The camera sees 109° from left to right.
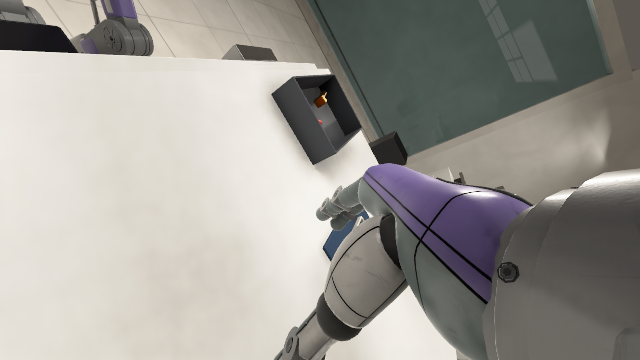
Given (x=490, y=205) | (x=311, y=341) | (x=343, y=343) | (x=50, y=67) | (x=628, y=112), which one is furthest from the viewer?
(x=628, y=112)

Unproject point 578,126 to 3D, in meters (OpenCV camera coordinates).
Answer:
(3.055, -0.632, 2.714)

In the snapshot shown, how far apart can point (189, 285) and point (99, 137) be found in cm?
11.8

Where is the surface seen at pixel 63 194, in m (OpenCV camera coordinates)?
(-0.147, 0.008, 0.131)

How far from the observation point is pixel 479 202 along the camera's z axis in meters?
0.063

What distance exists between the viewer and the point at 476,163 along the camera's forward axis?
328.0cm

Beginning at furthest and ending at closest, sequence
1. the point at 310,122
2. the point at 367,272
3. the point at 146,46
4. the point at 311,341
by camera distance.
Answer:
1. the point at 146,46
2. the point at 310,122
3. the point at 311,341
4. the point at 367,272

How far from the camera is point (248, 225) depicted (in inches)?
8.75

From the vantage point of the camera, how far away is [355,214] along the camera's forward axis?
0.207 metres

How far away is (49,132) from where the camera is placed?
136mm

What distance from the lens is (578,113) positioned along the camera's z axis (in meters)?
2.669

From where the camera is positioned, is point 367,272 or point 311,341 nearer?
point 367,272

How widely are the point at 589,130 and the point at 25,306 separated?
13.903 ft

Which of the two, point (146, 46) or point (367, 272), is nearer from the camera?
point (367, 272)

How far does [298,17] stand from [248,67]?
328.8 centimetres

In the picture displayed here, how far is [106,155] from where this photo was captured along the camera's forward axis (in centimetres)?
15.3

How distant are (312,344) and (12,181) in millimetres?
173

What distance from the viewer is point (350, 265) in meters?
0.089

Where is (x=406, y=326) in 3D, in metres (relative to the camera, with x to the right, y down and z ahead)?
(0.154, 0.261, 0.410)

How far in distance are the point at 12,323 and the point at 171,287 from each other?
6.5 centimetres

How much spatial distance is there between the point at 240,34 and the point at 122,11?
1455mm

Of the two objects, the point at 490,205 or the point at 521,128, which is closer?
the point at 490,205

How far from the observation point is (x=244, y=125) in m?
0.266
